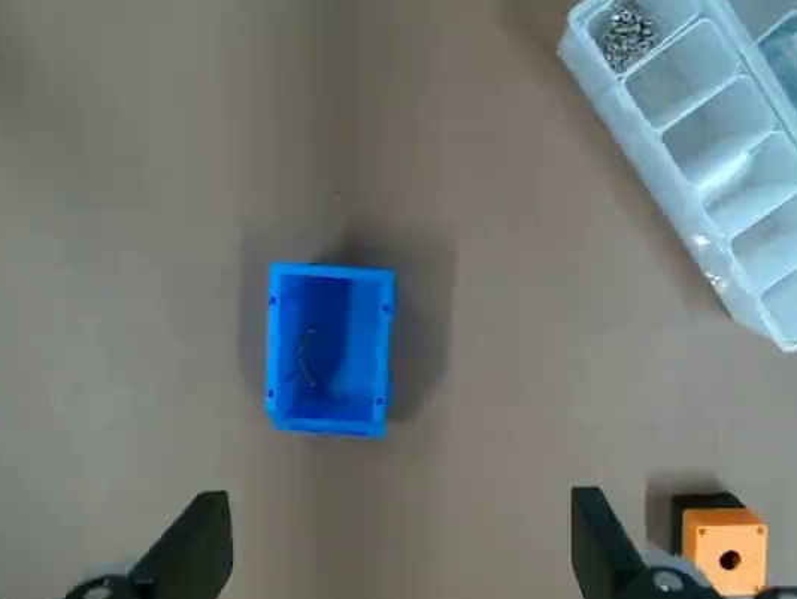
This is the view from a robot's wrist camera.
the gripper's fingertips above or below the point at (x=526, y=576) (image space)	Above
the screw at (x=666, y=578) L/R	Right
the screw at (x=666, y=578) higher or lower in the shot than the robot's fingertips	Lower
